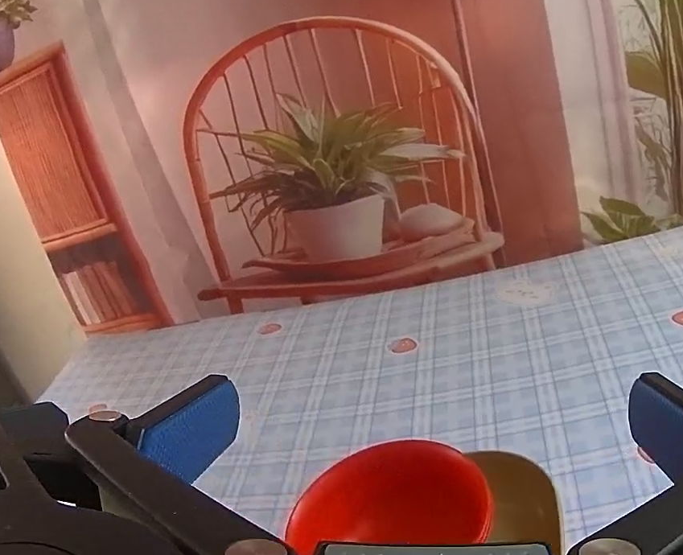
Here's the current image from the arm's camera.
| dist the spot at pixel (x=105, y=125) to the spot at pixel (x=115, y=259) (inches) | 8.6 |
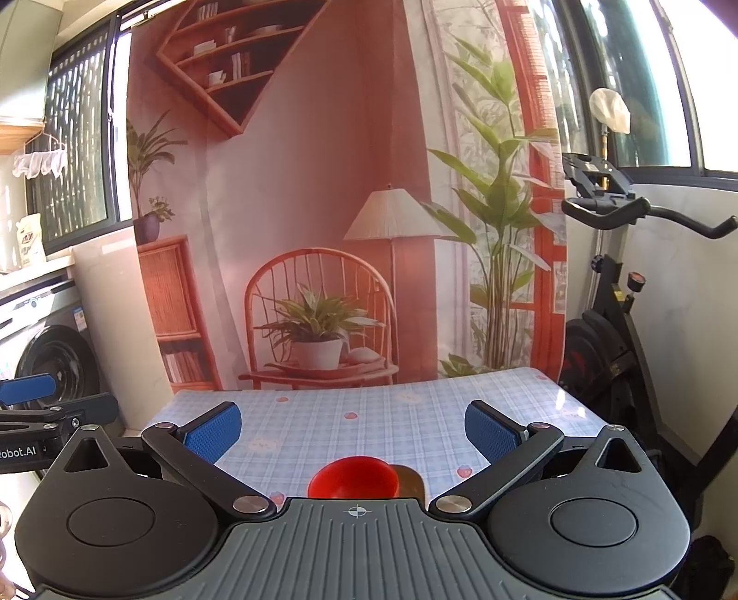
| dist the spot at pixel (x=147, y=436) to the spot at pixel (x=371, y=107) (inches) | 33.6 |
